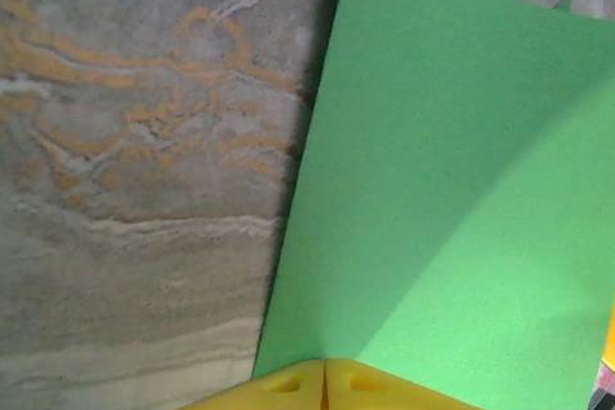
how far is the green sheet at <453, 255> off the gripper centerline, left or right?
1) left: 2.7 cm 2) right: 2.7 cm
2
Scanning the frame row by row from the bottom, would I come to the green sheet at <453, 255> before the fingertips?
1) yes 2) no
2
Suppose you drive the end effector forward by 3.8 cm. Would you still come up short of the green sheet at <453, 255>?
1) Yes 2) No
2
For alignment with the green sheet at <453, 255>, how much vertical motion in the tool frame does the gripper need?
up: 1.5 cm
